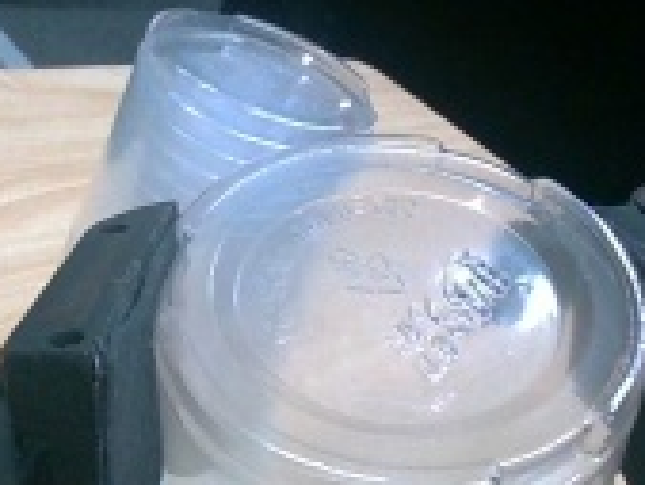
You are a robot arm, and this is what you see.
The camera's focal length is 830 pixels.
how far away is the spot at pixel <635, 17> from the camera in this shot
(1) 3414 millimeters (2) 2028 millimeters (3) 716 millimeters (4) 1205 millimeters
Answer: (4)
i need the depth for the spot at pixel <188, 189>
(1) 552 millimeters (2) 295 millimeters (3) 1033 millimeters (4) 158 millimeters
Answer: (4)
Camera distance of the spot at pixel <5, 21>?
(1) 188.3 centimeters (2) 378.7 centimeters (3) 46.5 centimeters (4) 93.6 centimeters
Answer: (1)
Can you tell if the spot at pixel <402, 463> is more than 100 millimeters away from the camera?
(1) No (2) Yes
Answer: (1)
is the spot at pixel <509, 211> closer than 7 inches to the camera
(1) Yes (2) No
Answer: (1)
